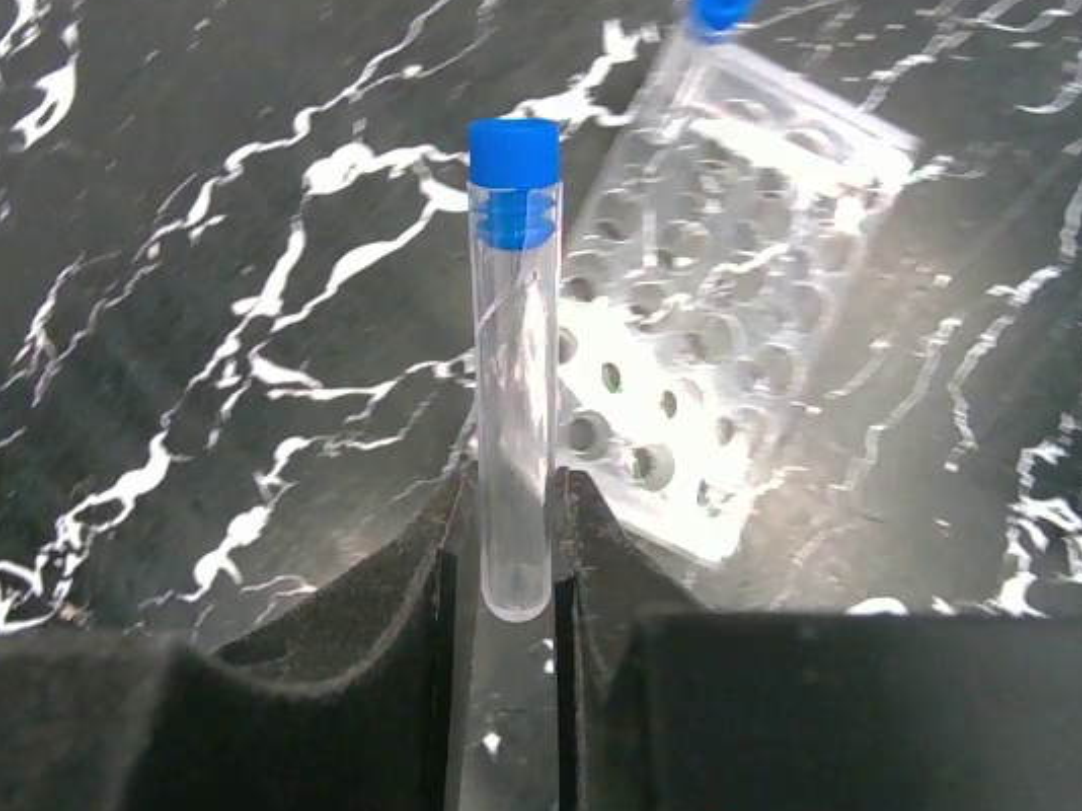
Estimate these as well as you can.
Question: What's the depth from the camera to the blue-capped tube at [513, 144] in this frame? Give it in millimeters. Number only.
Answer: 118

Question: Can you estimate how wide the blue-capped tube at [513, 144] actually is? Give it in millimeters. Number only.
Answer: 12

